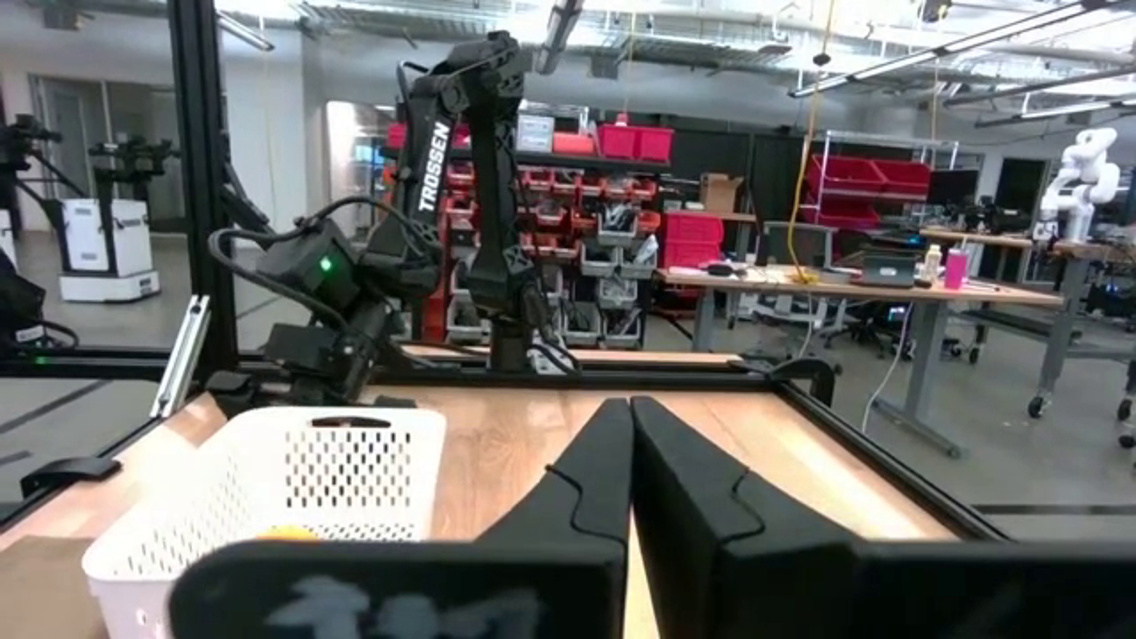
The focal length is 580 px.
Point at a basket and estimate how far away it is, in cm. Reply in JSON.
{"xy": [341, 481], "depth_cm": 43.2}
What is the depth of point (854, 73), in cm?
448.7
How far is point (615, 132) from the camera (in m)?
2.194
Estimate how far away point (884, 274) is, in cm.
240.8
